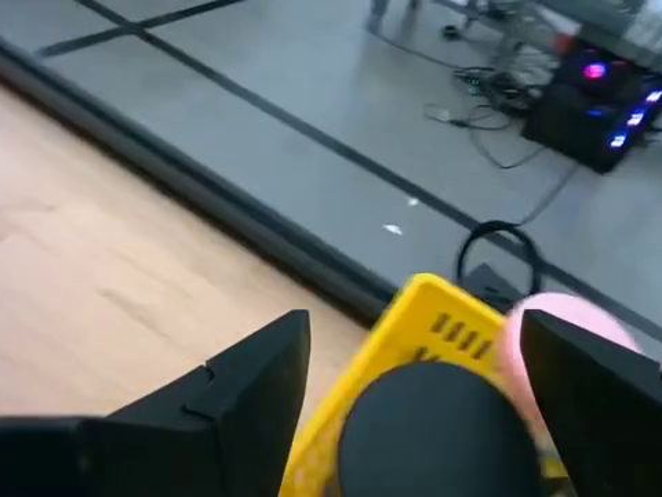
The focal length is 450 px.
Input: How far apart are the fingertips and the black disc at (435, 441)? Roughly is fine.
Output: around 3 centimeters
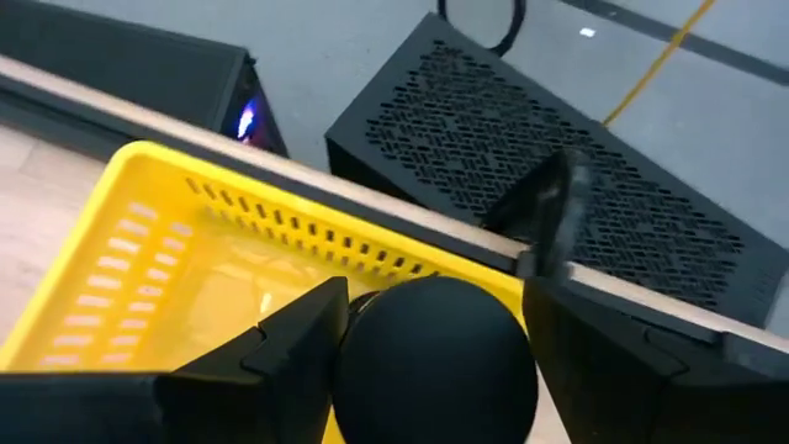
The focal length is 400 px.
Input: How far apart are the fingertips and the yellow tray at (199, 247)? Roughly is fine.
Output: around 12 centimeters
